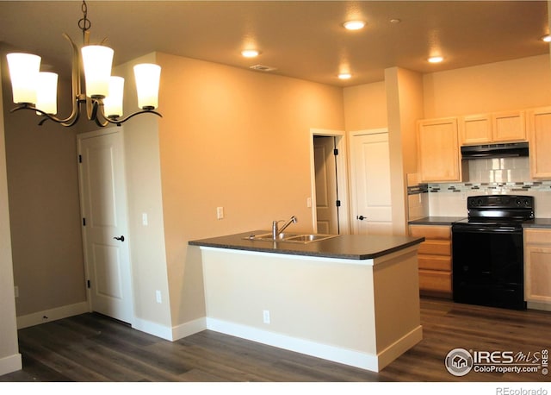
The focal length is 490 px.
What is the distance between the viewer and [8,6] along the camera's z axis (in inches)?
118

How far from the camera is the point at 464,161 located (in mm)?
5582

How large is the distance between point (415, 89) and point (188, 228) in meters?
3.12

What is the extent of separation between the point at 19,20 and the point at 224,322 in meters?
2.90

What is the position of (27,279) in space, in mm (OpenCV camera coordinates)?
(-2522, 838, 4953)

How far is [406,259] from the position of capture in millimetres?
3828

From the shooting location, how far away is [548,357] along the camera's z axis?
11.6ft

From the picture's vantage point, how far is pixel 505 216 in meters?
5.32

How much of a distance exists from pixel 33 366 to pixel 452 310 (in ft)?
12.6

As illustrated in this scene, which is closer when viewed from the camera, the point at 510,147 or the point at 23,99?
the point at 23,99

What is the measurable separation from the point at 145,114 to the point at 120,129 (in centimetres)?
51

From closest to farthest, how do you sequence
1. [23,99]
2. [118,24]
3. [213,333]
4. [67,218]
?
[23,99], [118,24], [213,333], [67,218]

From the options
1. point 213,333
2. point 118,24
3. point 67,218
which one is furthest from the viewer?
point 67,218

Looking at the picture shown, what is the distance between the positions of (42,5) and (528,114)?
4.43m

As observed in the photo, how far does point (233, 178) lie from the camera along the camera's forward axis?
15.9 feet

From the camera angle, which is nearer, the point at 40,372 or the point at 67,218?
the point at 40,372

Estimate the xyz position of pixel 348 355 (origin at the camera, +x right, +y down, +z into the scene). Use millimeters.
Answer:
(535, 1162, 3574)

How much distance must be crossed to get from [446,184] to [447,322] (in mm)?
1871

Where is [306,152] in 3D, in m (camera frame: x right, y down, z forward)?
(0.36, -0.53, 5.73)

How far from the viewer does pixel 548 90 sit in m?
5.11

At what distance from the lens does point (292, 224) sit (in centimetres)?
558

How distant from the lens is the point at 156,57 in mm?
4188

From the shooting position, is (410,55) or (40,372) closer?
(40,372)
